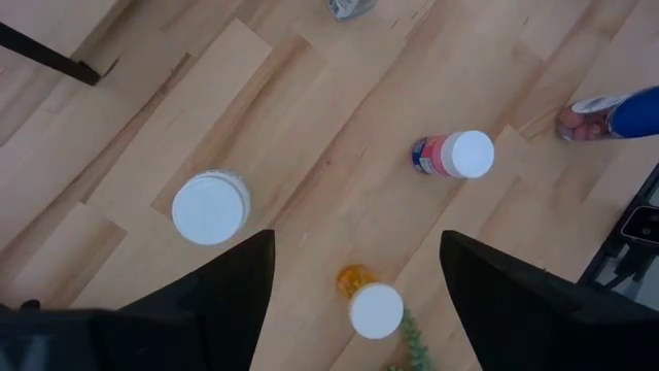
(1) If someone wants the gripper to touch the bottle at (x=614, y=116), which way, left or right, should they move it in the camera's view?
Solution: right
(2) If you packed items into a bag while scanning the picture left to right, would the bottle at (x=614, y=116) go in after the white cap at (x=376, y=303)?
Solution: yes
